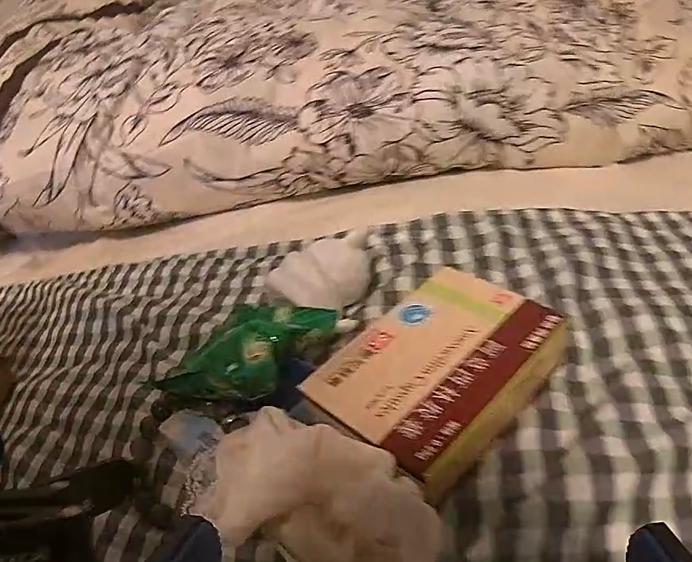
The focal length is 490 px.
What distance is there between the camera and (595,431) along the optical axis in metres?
0.178

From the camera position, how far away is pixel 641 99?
39.7cm

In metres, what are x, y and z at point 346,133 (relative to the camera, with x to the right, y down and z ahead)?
(-0.003, -0.130, 0.420)

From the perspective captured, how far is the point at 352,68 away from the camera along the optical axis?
43.0cm

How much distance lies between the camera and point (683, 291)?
0.773ft

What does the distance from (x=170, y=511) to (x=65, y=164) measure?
40.4 cm

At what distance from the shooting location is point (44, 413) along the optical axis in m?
0.279

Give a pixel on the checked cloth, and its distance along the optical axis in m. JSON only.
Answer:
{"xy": [664, 340], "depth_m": 0.208}

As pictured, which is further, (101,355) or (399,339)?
(101,355)

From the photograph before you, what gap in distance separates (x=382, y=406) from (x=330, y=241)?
12.2 cm

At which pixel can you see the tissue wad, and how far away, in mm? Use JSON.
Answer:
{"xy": [339, 506], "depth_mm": 148}

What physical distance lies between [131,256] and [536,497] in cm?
41.8

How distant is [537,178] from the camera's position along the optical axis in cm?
41.4

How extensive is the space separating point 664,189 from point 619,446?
0.296m

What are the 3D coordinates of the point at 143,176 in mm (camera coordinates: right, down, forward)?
(-198, -108, 448)

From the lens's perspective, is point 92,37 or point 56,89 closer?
point 56,89

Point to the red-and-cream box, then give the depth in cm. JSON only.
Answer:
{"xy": [442, 370], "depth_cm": 19.7}

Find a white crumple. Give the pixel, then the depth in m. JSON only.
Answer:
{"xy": [322, 271], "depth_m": 0.272}

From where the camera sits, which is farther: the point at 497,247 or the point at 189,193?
the point at 189,193

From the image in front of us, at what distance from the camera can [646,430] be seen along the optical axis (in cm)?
16.9

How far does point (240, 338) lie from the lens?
0.215m
